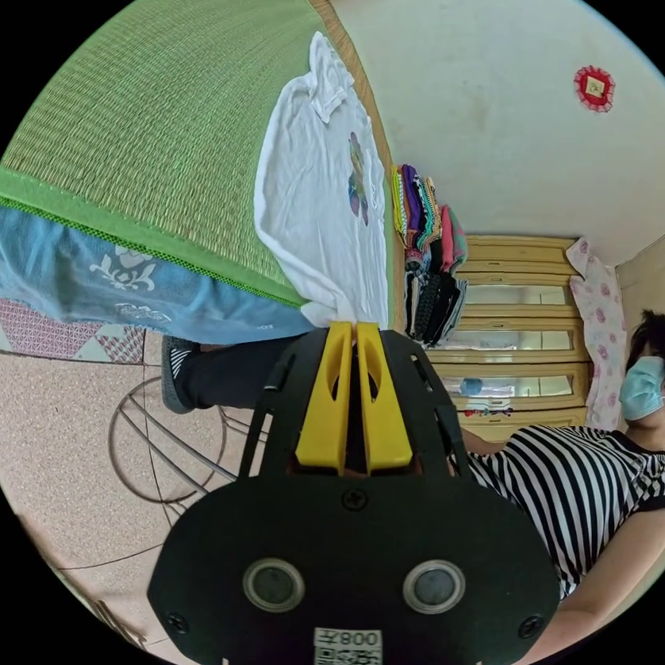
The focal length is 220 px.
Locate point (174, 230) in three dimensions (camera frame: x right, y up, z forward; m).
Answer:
(-0.115, 0.072, 0.129)

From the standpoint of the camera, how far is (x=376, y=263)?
2.114 feet

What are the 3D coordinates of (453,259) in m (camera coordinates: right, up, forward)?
(0.796, 0.491, 1.294)

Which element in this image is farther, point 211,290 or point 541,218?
point 541,218

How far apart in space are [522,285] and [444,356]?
3.040ft

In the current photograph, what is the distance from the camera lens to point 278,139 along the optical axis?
0.210 m

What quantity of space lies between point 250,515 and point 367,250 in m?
0.581

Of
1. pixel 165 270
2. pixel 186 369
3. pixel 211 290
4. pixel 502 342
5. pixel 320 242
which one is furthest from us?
pixel 502 342

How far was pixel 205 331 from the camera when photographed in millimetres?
326

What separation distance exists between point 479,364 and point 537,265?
1029mm

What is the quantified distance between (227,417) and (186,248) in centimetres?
88.0

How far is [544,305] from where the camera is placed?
4.332ft

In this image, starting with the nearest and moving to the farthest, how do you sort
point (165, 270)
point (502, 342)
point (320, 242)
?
point (165, 270) < point (320, 242) < point (502, 342)

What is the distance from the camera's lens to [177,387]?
502 mm

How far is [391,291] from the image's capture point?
0.916 meters

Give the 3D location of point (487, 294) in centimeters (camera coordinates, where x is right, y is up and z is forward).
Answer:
(128.6, 32.3, 156.0)

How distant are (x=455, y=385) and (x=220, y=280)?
74.41 inches

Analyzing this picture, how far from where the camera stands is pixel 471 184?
1078mm

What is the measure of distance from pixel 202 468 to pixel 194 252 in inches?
37.57

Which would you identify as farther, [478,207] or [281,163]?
[478,207]

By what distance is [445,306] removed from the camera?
4.113 ft

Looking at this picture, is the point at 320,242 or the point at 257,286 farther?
the point at 320,242

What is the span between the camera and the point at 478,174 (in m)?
0.981
